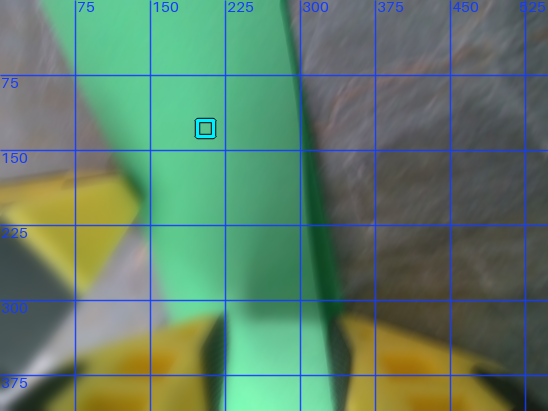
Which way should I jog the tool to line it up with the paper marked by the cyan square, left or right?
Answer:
Left.
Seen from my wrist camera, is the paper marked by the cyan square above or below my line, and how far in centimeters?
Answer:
Up: 5.0 centimetres.
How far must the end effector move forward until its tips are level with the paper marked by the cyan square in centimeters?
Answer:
2.4 centimetres.
